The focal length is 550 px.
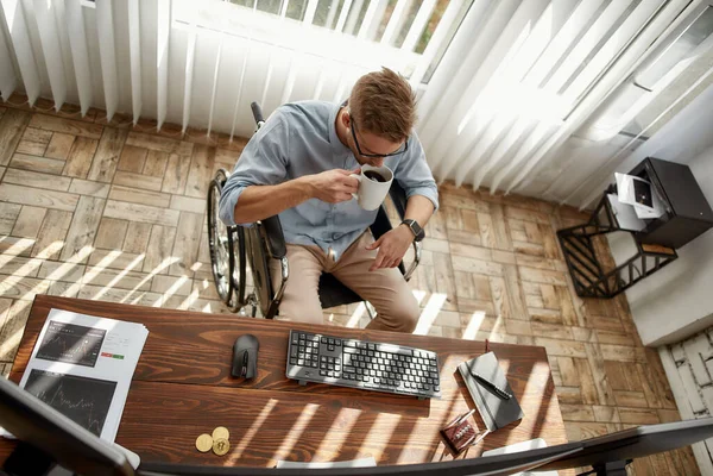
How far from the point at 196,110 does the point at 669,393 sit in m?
2.82

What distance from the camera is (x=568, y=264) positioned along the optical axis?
311cm

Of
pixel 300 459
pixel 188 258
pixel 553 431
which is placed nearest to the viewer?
pixel 300 459

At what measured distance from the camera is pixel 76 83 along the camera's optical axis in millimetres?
2680

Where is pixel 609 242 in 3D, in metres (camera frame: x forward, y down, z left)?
(3.33, 0.03, -1.52)

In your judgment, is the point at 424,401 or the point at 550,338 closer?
the point at 424,401

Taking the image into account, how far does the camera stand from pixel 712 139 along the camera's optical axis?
279 centimetres

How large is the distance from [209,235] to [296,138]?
90cm

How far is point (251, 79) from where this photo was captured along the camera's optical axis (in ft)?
8.84

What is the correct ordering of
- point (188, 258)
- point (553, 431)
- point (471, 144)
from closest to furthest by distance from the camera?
1. point (553, 431)
2. point (188, 258)
3. point (471, 144)

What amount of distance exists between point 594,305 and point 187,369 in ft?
7.87

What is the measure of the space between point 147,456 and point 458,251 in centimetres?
208

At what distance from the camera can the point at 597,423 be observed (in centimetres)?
258

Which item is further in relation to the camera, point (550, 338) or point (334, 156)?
point (550, 338)

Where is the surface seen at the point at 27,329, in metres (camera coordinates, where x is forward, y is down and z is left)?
(1.25, 0.21, 0.75)

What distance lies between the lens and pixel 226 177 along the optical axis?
1.96m

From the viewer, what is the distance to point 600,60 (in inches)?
101

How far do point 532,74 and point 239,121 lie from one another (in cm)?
150

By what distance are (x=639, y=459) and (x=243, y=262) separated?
204 cm

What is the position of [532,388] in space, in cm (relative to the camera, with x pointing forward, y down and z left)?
(160, 44, -51)

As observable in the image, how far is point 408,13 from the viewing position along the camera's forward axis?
7.88 ft

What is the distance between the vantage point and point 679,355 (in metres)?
2.82

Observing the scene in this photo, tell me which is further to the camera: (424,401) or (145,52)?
(145,52)
